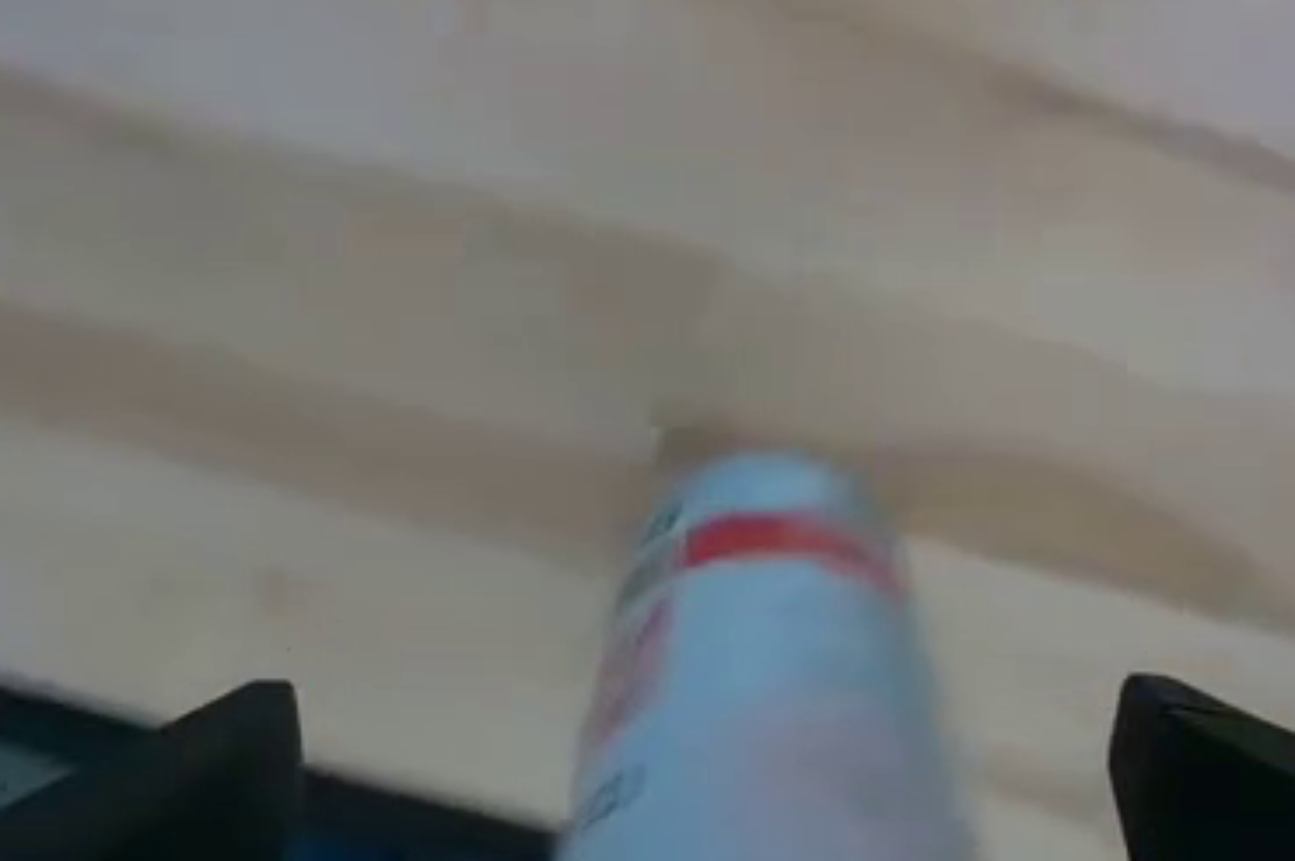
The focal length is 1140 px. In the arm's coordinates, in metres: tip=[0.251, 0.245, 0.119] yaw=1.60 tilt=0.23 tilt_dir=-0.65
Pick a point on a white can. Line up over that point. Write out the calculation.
White can: pixel (771, 841)
Spot straight below the gripper: (772, 320)
Gap right in the picture ≈ 0.005 m
Gap up in the picture ≈ -0.022 m
Picture right, in the arm's axes = (cos(yaw), sin(yaw)) = (cos(1.60), sin(1.60)) = (-0.029, 1.000)
Picture up, in the arm's axes = (-sin(yaw), cos(yaw)) = (-1.000, -0.029)
Move = gap right * picture right + gap up * picture up = 0.005 * (-0.029, 1.000) + (-0.022) * (-1.000, -0.029) = (0.022, 0.006) m
New position = tip + move = (0.251, 0.245) + (0.022, 0.006) = (0.273, 0.251) m
Distance to move = sqrt(0.022^2 + 0.006^2) = 0.023 m
Lined up already (within 0.02 m)? 0.023 >= 0.02, so no
